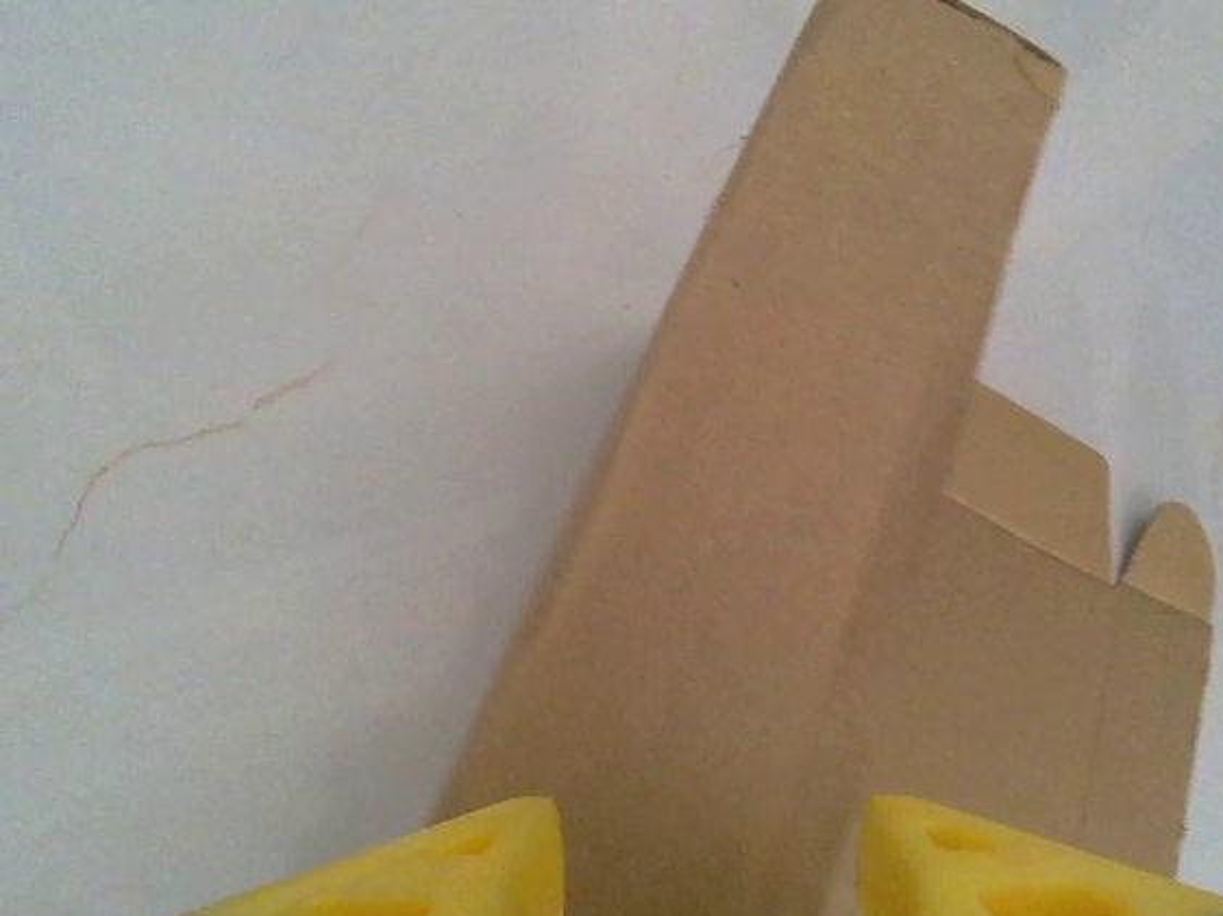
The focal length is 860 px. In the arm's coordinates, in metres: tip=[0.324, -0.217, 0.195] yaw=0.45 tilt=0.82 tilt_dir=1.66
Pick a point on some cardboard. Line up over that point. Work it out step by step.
Cardboard: pixel (708, 686)
Where the gripper would land: (652, 831)
Offset right in the picture ≈ 0.008 m
Offset up in the picture ≈ 0.019 m
Picture right, in the arm's axes = (cos(yaw), sin(yaw)) = (cos(0.45), sin(0.45)) = (0.900, 0.435)
Picture up, in the arm's axes = (-sin(yaw), cos(yaw)) = (-0.435, 0.900)
Move = offset right × picture right + offset up × picture up = 0.008 × (0.900, 0.435) + 0.019 × (-0.435, 0.900) = (-0.001, 0.021) m
Goal = tip + move = (0.324, -0.217) + (-0.001, 0.021) = (0.323, -0.196) m
Length of the move = √((-0.001)² + 0.021²) = 0.021 m
Lined up before the move (within 0.02 m)? 0.021 ≥ 0.02, so no
